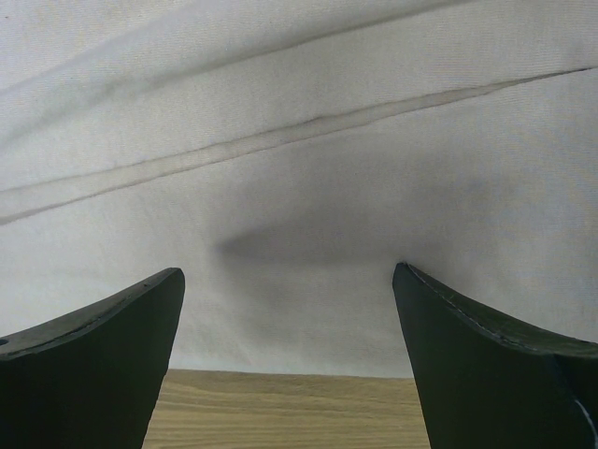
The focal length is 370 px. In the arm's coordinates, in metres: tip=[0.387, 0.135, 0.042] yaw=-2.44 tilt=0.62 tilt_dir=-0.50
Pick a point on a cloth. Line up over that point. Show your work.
Cloth: pixel (281, 150)
Going straight down, the gripper lands at: (296, 262)
Offset right in the picture: about -0.005 m
Offset up in the picture: about 0.049 m
Picture right, in the arm's axes = (cos(yaw), sin(yaw)) = (cos(-2.44), sin(-2.44)) = (-0.764, -0.645)
Picture up, in the arm's axes = (-sin(yaw), cos(yaw)) = (0.645, -0.764)
Move = offset right * picture right + offset up * picture up = -0.005 * (-0.764, -0.645) + 0.049 * (0.645, -0.764) = (0.035, -0.034) m
Goal = tip + move = (0.387, 0.135) + (0.035, -0.034) = (0.422, 0.101) m
Length of the move = sqrt(0.035^2 + (-0.034)^2) = 0.049 m
Lined up before the move (within 0.02 m)? 0.049 >= 0.02, so no
